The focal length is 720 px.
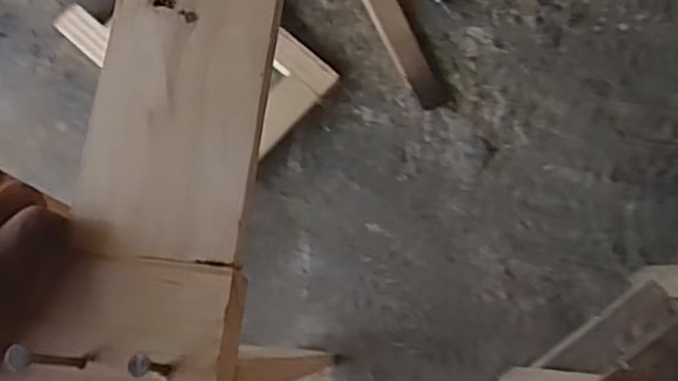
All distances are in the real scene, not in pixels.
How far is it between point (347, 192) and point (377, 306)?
20.7cm

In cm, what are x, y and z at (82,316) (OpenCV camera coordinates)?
(-9.6, 4.8, 27.8)

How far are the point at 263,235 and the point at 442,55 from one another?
1.507ft

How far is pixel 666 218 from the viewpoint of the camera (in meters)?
1.21

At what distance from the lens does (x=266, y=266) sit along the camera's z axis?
3.994ft

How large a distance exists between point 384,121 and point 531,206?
29.7 cm

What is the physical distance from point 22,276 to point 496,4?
3.886ft

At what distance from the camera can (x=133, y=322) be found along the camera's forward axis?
27.9 cm

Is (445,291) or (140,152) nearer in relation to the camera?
(140,152)

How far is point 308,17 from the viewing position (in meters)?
1.35

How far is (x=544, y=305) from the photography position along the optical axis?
1192 mm

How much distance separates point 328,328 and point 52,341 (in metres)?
0.94

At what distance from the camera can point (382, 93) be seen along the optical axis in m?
1.30

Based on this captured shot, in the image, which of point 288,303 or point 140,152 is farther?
point 288,303

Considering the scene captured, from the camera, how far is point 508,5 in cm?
132.2

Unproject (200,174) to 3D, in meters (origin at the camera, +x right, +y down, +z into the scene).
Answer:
(-0.054, -0.006, 0.290)

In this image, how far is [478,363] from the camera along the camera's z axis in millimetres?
1169

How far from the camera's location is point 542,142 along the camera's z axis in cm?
126.3

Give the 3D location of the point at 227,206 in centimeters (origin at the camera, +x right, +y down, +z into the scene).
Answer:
(-4.4, 0.6, 28.8)

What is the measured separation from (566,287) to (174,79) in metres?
1.02
